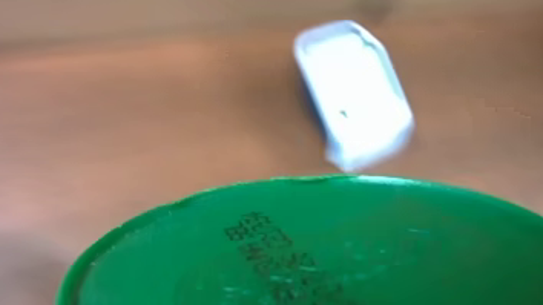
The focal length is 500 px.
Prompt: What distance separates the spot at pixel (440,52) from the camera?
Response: The depth is 25.6 inches.

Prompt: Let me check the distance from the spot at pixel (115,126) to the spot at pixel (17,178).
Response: My estimate is 4.1 inches.

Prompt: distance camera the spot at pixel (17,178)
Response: It's roughly 20.3 inches from the lens.

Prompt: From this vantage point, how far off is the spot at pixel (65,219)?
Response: Maybe 19.7 inches.

